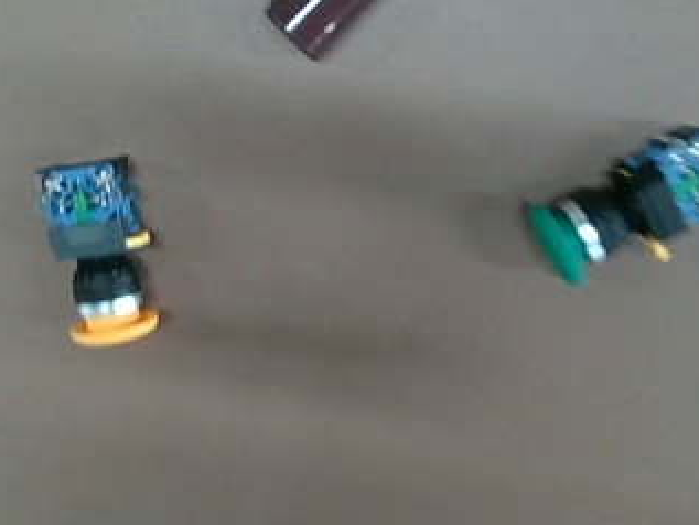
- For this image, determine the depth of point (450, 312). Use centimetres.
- 39.2cm or so.
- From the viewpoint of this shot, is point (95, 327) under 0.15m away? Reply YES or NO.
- NO
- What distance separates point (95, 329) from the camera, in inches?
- Point (95, 329) sits about 14.5in away.
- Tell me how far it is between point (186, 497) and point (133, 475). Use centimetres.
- Around 2.9cm.
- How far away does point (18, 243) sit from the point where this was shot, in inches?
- Estimated at 15.2in.
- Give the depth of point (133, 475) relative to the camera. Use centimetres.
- Depth: 41.7cm.
